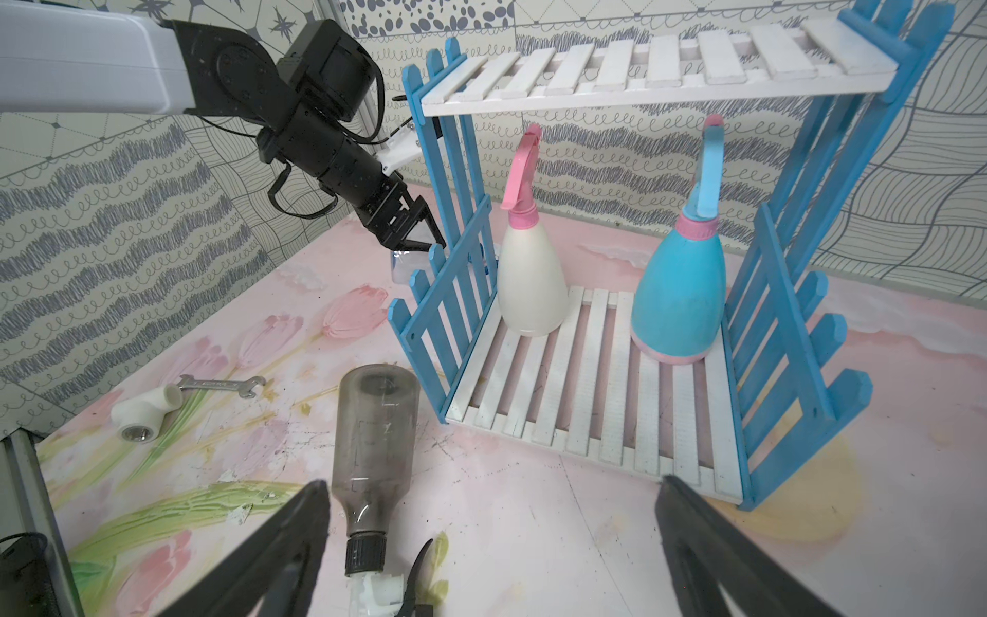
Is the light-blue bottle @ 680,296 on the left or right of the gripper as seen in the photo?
right
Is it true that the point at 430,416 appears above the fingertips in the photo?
yes
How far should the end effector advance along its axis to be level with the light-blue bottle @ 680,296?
22 cm
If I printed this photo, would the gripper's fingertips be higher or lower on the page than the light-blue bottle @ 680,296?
lower
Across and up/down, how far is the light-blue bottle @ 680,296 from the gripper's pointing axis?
right 17 cm; down 5 cm
